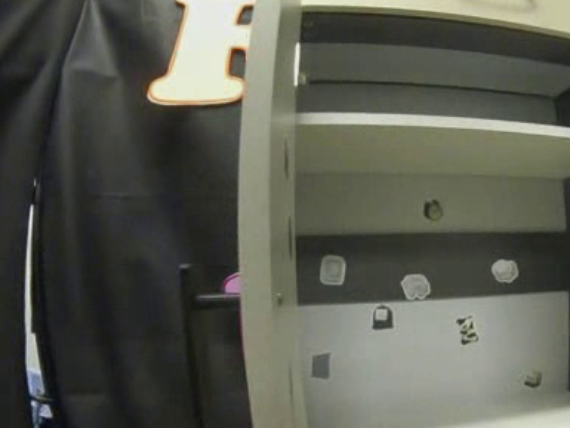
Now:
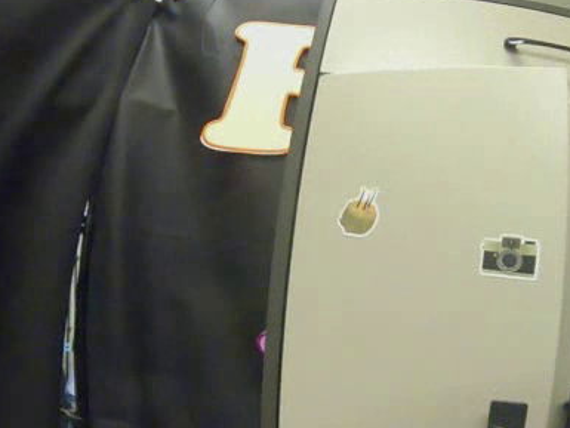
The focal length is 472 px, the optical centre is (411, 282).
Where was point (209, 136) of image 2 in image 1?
[156, 93]
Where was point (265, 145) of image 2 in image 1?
[215, 96]
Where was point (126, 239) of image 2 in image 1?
[79, 204]
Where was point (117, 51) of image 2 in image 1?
[58, 24]
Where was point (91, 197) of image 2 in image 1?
[40, 166]
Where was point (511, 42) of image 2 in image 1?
out of view
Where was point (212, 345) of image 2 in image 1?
[176, 301]
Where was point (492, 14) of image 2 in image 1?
out of view
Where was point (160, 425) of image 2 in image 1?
[133, 394]
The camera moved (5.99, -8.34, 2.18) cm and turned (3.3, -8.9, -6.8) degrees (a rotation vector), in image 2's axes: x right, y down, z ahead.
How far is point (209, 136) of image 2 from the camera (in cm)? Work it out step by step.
Match in image 1: (156, 93)
Lens distortion: too large to triangulate
Depth by eye ~ 72.7 cm
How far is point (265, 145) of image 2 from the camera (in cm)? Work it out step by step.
Match in image 1: (215, 96)
Lens distortion: too large to triangulate
Depth by eye ~ 73.6 cm
